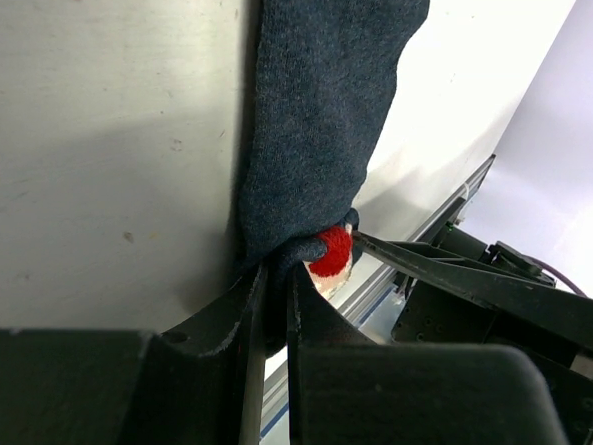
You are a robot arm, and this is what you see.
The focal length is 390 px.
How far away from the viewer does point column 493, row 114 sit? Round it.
46 centimetres.
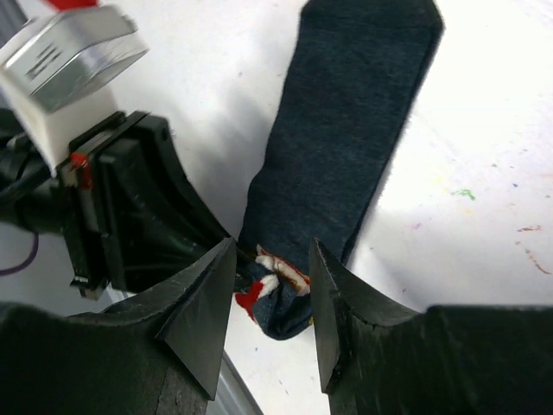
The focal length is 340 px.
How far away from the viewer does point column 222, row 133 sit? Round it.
26 centimetres.
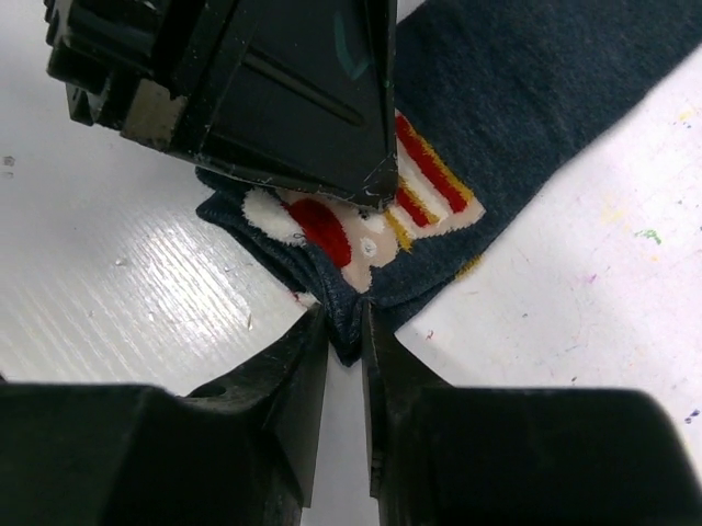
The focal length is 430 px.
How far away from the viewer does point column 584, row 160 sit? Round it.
17 centimetres.
